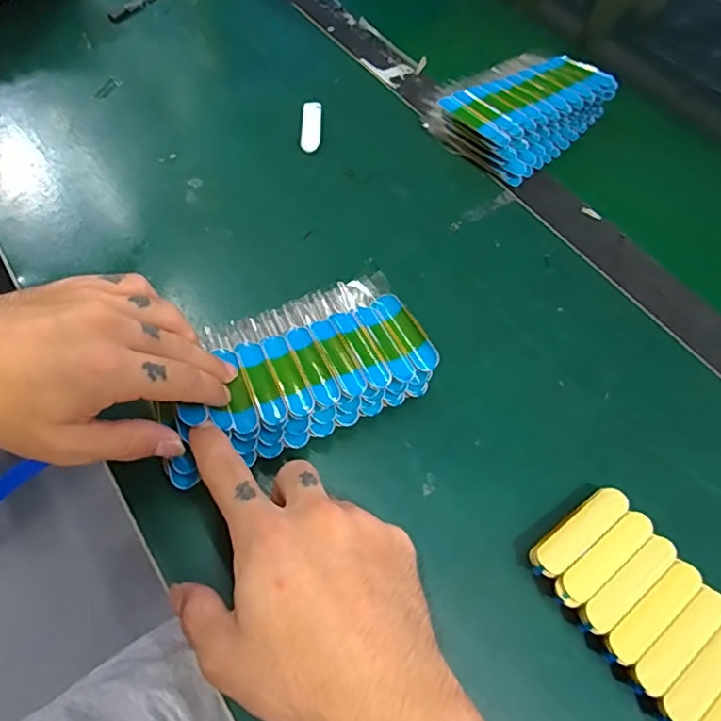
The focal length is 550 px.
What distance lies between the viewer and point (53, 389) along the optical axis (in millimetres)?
228

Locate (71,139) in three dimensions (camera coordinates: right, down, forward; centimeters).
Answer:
(-23.3, -17.8, 42.6)

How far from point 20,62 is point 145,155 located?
7.04 inches

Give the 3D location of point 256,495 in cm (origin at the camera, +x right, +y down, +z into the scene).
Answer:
(-4.5, 5.8, 24.1)

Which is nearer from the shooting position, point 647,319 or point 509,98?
point 647,319

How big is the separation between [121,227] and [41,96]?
17.6 centimetres

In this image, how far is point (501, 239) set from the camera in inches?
16.24

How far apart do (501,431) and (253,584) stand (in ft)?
0.58

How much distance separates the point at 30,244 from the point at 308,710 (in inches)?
13.75

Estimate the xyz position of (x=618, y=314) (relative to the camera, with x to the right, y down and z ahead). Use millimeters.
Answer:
(174, -32, 386)

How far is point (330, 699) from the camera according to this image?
195 mm

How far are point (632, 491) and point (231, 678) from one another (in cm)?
23.3

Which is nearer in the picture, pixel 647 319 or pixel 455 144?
pixel 647 319

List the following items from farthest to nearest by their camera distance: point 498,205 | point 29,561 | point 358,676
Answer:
point 29,561, point 498,205, point 358,676

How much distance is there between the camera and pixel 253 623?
214 millimetres

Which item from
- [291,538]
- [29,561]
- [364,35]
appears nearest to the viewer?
[291,538]

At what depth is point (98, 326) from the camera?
0.24m

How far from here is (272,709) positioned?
0.20m

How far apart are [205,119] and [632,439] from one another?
0.40 m

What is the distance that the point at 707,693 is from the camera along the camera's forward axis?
10.54 inches

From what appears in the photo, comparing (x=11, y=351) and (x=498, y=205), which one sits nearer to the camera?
(x=11, y=351)

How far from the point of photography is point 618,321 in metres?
0.38

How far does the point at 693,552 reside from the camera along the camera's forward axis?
0.31 meters
